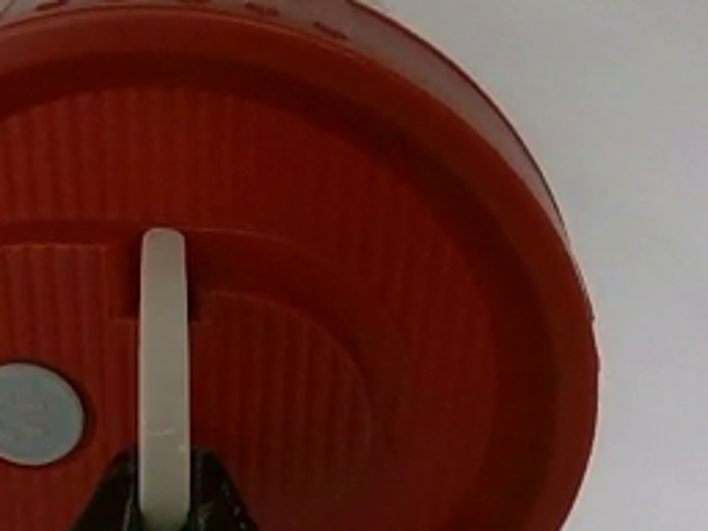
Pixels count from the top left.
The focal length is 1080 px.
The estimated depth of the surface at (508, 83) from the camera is 10.0 inches.
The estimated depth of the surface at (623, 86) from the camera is 10.3 inches.
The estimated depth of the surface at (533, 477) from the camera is 6.0 inches.
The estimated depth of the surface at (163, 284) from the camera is 5.1 inches.
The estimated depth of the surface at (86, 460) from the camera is 5.7 inches.
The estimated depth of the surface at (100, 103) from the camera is 5.0 inches.
